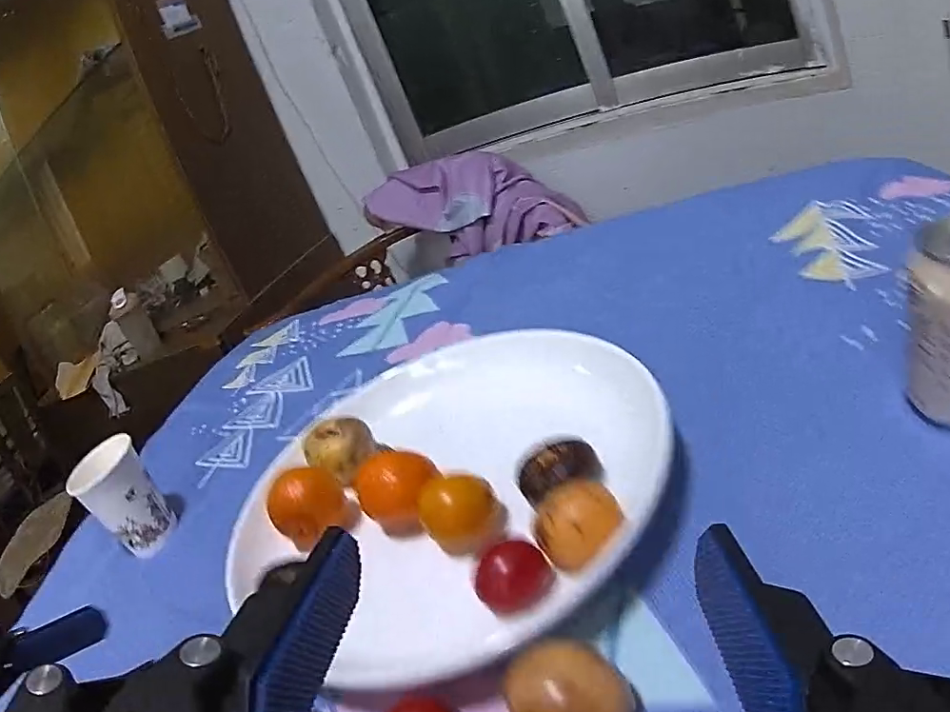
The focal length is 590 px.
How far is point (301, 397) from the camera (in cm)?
52.2
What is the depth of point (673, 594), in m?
0.231
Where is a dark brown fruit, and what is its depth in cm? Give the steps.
Pixel: (555, 463)
Endpoints: (518, 485), (593, 450)
Size in pixels = √((593 − 518)² + (485 − 450)²) = 83 px
True size ≈ 4.0 cm
Distance = focal length × true size / size in pixels = 590 × 4.0 / 83 = 28.4 cm
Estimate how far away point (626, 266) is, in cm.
49.4
